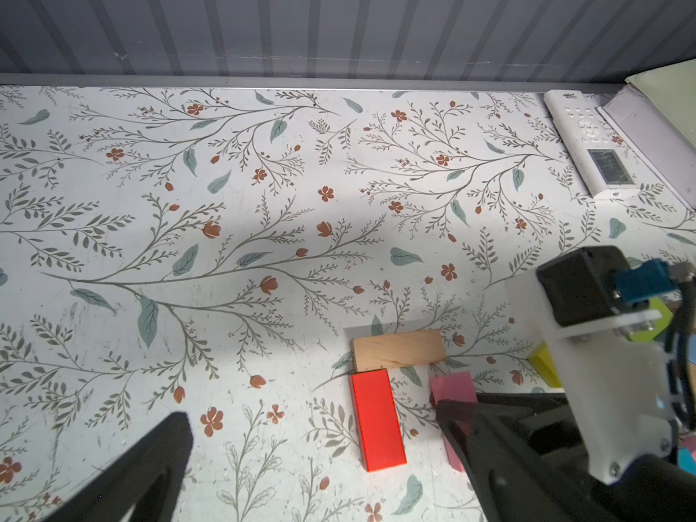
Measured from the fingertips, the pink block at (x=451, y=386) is 6in away.
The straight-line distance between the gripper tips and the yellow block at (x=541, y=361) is 10in.
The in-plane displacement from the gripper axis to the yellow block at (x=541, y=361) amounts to 7in right and 4in down.
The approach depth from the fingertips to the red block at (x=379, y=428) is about 3in.
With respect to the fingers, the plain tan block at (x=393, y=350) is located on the right.
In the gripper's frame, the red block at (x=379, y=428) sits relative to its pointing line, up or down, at 4in down.
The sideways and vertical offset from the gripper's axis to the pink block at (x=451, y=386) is 4in right and 4in down.
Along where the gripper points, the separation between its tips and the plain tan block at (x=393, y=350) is 5in.
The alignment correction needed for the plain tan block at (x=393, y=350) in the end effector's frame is 2in right and 3in down.
